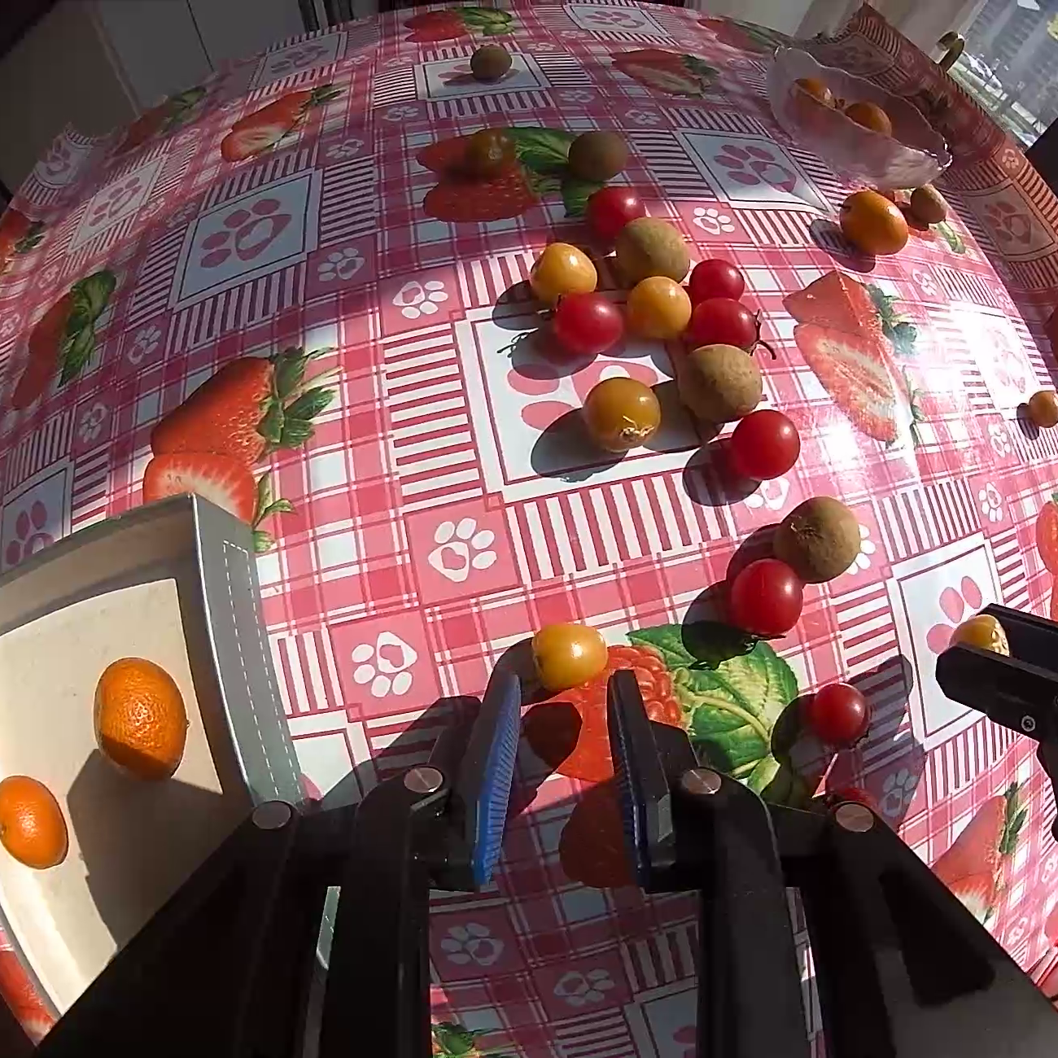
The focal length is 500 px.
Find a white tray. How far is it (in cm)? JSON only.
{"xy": [229, 587], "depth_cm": 11.6}
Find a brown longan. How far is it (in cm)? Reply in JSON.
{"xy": [818, 539], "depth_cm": 13.4}
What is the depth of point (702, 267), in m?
0.156
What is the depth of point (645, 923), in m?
0.129
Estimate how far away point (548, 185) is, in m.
0.178
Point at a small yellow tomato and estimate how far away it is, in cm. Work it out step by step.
Position in the image: (569, 653)
Endpoints: (536, 662), (607, 646)
Span in the image = √((607 - 536)² + (662 - 646)²) = 73 px
Physical span ≈ 1.9 cm
Distance from the camera = focal length · physical span / span in the image = 500 · 1.9 / 73 = 13.0 cm
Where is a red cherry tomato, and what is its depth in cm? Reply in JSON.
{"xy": [765, 596], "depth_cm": 13.4}
